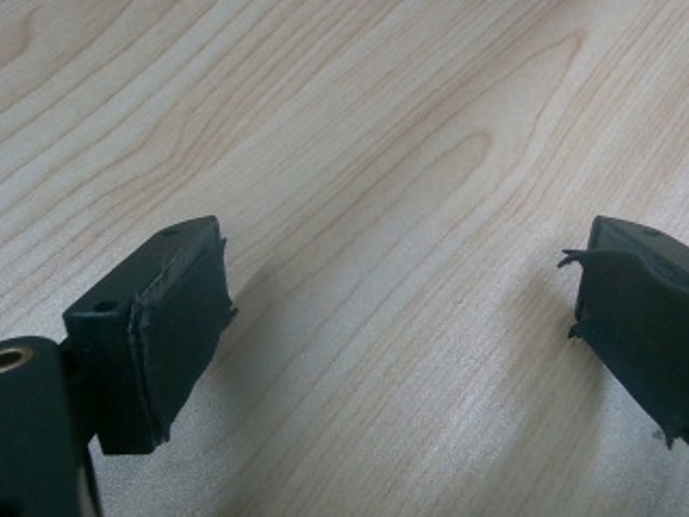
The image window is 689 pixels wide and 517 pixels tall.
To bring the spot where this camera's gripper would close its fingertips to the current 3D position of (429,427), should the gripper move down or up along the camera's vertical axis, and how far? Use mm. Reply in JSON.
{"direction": "down", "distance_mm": 34}

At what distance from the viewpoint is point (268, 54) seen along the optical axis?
0.457 feet

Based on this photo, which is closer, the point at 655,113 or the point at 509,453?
the point at 509,453

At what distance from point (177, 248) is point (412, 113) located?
7.9cm

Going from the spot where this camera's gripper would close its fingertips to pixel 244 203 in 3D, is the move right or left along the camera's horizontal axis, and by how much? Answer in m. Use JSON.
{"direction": "left", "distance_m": 0.041}

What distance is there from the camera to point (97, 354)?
6.5 centimetres

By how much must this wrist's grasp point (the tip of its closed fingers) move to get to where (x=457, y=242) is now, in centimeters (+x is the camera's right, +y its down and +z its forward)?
(1.2, -0.6, 0.3)

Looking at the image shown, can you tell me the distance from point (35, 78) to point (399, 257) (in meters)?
0.117

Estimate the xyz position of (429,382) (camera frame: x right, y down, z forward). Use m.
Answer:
(0.019, 0.027, 0.101)

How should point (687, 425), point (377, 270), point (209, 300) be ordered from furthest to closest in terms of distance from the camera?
1. point (377, 270)
2. point (209, 300)
3. point (687, 425)

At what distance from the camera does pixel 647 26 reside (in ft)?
0.459

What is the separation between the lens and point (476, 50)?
0.138 metres

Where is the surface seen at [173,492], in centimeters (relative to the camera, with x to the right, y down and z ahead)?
(-3.4, 4.7, 9.5)

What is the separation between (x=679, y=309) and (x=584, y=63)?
0.098m

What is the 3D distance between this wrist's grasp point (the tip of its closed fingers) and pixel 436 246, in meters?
0.008

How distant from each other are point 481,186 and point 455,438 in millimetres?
62

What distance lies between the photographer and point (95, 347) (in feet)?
0.212

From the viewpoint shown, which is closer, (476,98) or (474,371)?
(474,371)

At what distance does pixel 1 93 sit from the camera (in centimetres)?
13.6

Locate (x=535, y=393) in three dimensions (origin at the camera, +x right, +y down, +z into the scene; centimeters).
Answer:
(4.2, 2.9, 9.9)

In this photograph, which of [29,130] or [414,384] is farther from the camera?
[29,130]

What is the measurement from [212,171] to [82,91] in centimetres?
4.8

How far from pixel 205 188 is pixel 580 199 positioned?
0.317 feet

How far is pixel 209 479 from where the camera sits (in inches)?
3.76

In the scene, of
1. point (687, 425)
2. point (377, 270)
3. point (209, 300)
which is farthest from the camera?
point (377, 270)

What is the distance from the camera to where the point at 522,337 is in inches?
4.10

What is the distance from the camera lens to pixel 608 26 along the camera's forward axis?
140mm
